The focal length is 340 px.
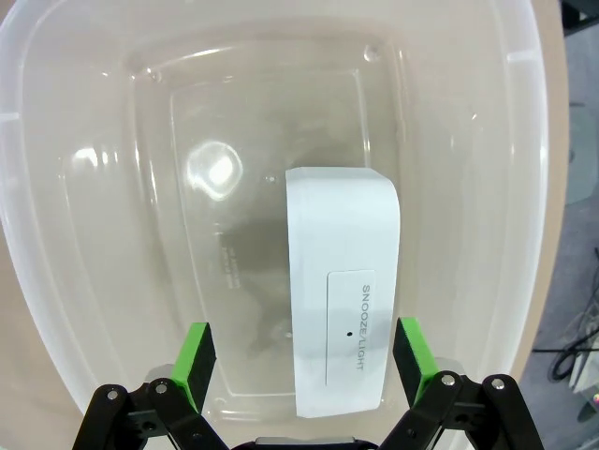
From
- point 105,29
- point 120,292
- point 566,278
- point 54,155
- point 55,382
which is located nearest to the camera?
point 105,29

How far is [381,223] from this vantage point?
0.451 ft

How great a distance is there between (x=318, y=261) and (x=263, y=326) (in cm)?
11.5

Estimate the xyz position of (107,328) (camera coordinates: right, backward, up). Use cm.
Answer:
(-15.5, -23.7, -7.6)

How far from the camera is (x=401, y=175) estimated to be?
20.1cm

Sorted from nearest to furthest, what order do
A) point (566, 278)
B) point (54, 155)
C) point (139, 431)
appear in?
1. point (139, 431)
2. point (54, 155)
3. point (566, 278)

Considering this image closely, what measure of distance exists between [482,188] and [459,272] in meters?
0.061

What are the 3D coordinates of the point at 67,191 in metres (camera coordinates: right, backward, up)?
(-0.163, -0.200, 0.029)

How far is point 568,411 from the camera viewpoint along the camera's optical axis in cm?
162.5

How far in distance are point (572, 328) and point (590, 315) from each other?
0.144m

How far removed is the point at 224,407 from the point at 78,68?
0.940ft

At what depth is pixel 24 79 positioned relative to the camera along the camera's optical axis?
0.170 m

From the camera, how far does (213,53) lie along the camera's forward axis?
17.6 centimetres

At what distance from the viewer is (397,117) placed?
0.622 feet

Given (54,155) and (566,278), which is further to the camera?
(566,278)

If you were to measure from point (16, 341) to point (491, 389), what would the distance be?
15.18 inches

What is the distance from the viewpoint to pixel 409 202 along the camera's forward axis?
20.7 cm

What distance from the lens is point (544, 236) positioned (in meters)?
0.223

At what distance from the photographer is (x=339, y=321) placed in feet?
0.493

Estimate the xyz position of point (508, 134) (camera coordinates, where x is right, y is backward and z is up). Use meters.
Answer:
(0.140, -0.193, 0.066)

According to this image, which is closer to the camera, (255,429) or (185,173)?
(185,173)

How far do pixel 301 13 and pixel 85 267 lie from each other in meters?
0.227

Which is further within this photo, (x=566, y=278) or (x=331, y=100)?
(x=566, y=278)
